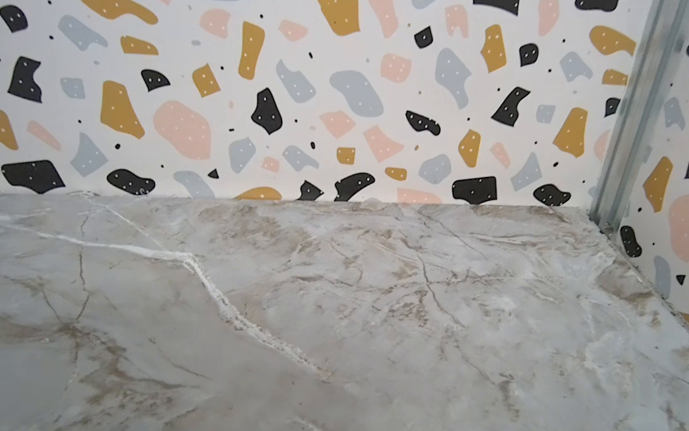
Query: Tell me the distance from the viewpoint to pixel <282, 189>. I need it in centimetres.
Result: about 53.0 cm
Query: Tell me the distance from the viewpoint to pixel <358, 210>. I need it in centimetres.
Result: about 47.0 cm
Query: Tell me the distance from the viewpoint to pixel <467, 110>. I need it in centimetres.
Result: about 47.7 cm
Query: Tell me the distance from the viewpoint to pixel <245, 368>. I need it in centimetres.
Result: about 27.6 cm
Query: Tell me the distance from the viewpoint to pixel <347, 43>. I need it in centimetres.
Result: about 46.1 cm
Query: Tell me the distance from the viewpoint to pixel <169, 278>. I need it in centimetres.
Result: about 36.7 cm
